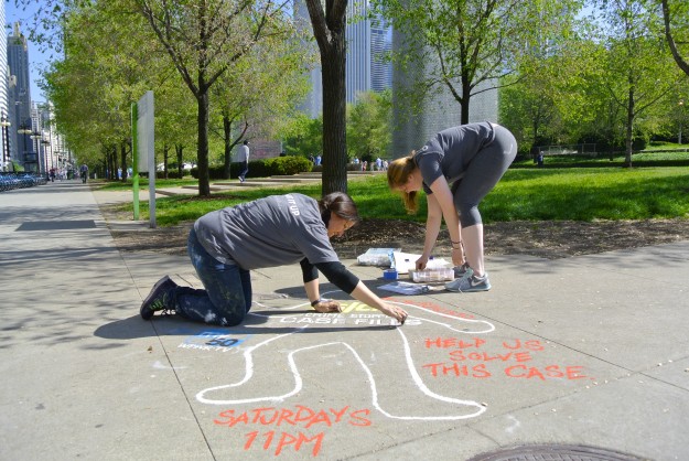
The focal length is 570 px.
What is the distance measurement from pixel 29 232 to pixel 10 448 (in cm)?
921

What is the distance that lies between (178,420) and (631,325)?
3.03 m

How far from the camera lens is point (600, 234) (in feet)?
26.2

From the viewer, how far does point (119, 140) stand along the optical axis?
36000mm

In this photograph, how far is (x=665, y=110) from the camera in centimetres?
4306

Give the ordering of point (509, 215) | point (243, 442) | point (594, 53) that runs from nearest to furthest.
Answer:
1. point (243, 442)
2. point (509, 215)
3. point (594, 53)

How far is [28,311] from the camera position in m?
4.64

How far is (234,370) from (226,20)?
13.0m

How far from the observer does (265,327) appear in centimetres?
410

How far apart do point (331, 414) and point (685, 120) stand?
2286 inches

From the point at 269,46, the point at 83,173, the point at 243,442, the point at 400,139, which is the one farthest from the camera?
the point at 83,173

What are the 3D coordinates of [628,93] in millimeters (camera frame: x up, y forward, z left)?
(8131, 33500, -16849)

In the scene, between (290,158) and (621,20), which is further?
(290,158)

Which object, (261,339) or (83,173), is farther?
(83,173)

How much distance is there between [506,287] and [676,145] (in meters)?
65.2

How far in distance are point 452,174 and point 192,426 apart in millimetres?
3181

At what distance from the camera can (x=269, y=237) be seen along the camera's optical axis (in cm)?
384

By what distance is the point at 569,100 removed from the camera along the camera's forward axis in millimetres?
21172

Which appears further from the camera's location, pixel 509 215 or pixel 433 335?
pixel 509 215

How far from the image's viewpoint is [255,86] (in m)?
21.5

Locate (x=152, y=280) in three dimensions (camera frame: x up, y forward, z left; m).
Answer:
(-0.52, 5.86, 1.99)

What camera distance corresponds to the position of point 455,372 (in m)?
3.18

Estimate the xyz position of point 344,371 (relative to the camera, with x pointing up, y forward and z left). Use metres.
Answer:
(-0.80, 3.22, 0.00)
